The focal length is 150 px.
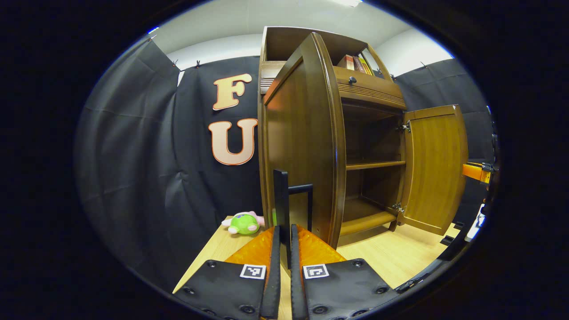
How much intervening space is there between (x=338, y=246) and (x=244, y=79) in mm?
1237

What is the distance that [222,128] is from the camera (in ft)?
2.715

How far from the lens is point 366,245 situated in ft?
1.378

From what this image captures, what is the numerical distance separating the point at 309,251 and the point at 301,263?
1.7cm

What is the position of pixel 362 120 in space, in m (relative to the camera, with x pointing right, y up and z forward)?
(0.413, 0.244, 0.636)

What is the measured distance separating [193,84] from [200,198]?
992 millimetres

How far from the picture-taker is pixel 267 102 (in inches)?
13.29

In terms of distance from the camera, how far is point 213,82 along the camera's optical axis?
807mm

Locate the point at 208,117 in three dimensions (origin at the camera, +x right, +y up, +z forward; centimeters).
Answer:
(-50.7, 33.7, 81.8)

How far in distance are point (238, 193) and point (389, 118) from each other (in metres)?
0.997

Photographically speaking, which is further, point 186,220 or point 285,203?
point 186,220

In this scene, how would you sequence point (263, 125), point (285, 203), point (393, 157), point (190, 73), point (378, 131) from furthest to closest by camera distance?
point (190, 73) → point (378, 131) → point (393, 157) → point (263, 125) → point (285, 203)

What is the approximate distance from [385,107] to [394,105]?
0.053 m

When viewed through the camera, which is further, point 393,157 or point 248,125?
point 248,125

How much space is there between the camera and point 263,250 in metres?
0.086

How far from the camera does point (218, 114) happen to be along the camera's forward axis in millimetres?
820

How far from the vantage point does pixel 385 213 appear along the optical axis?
0.506m

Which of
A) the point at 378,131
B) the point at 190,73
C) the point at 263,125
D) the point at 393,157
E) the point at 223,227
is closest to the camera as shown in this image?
the point at 263,125

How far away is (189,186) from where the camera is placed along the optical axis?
0.782m

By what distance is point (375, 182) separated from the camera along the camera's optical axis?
2.089ft

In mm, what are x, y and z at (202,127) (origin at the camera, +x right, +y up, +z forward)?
(-560, 266, 829)

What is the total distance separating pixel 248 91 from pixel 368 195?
3.498 feet

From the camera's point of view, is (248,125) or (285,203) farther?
(248,125)
